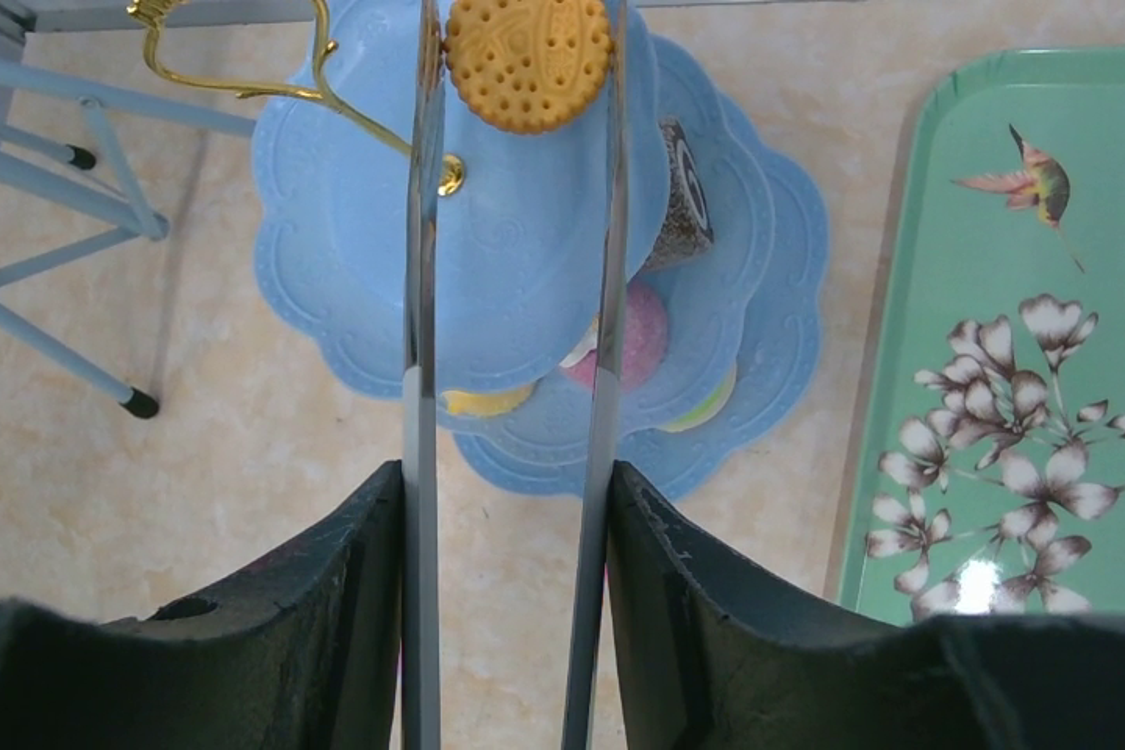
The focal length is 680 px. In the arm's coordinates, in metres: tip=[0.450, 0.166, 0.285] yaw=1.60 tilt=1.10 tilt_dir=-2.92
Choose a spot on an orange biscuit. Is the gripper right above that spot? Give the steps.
Orange biscuit: pixel (527, 46)
Going straight down, the gripper lands at: (675, 497)
Gap right in the image ≈ 0.003 m
Gap up in the image ≈ 0.106 m
Image right, in the arm's axes = (cos(yaw), sin(yaw)) = (cos(1.60), sin(1.60)) = (-0.029, 1.000)
Image up, in the arm's axes = (-sin(yaw), cos(yaw)) = (-1.000, -0.029)
Move = gap right * image right + gap up * image up = 0.003 * (-0.029, 1.000) + 0.106 * (-1.000, -0.029) = (-0.106, 0.000) m
Target = tip + move = (0.450, 0.166) + (-0.106, 0.000) = (0.344, 0.166) m
Length of the move = sqrt((-0.106)^2 + 0.000^2) = 0.106 m
Lined up (within 0.02 m)? 0.106 >= 0.02, so no
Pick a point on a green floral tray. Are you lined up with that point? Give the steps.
Green floral tray: pixel (1024, 496)
Going straight down, the gripper lands at: (675, 497)
Gap right in the image ≈ 0.171 m
Gap up in the image ≈ 0.000 m
Image right, in the arm's axes = (cos(yaw), sin(yaw)) = (cos(1.60), sin(1.60)) = (-0.029, 1.000)
Image up, in the arm's axes = (-sin(yaw), cos(yaw)) = (-1.000, -0.029)
Move = gap right * image right + gap up * image up = 0.171 * (-0.029, 1.000) + 0.000 * (-1.000, -0.029) = (-0.005, 0.171) m
Target = tip + move = (0.450, 0.166) + (-0.005, 0.171) = (0.445, 0.337) m
Length of the move = sqrt((-0.005)^2 + 0.171^2) = 0.171 m
Lined up (within 0.02 m)? 0.171 >= 0.02, so no
